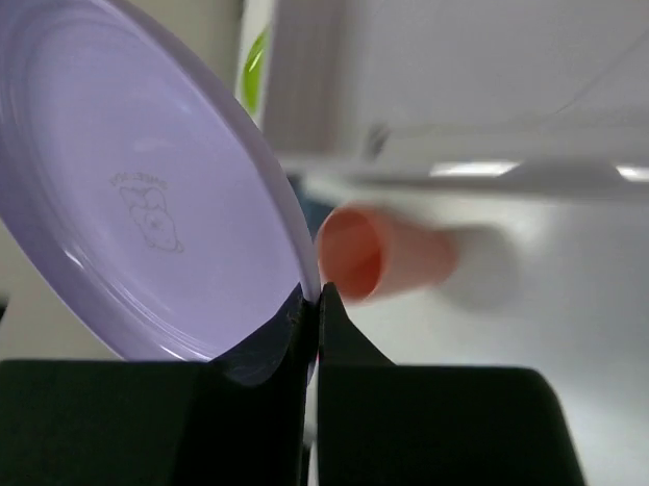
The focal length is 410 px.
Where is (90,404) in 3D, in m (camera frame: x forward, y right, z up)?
(0.032, -0.018, -0.013)

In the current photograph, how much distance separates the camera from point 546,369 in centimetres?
34.3

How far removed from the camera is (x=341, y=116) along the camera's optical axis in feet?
1.751

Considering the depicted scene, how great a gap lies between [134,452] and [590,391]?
37.9cm

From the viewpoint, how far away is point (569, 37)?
0.333 metres

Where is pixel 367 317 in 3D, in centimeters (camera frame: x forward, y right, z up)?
(49.4, 5.2, -9.0)

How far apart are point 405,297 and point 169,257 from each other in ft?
1.038

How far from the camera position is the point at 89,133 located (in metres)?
0.171

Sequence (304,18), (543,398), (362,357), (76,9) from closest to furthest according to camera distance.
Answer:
(543,398) < (362,357) < (76,9) < (304,18)

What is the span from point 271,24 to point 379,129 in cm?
17.7

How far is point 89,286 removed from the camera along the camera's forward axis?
0.733 feet

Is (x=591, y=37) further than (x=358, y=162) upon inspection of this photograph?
No

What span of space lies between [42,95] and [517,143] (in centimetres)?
35.3

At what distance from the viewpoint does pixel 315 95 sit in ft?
1.705

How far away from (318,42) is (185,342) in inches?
17.02

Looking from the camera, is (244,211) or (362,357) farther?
(244,211)

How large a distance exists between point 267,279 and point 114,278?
0.106m

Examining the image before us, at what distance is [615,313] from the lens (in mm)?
307

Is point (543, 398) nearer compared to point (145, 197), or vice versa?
point (543, 398)

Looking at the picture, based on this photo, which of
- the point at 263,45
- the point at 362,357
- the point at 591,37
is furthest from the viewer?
the point at 263,45

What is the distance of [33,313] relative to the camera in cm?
65.6

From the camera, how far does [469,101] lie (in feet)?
1.315

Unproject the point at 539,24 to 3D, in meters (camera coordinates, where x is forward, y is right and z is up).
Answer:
(0.352, 0.190, 0.194)
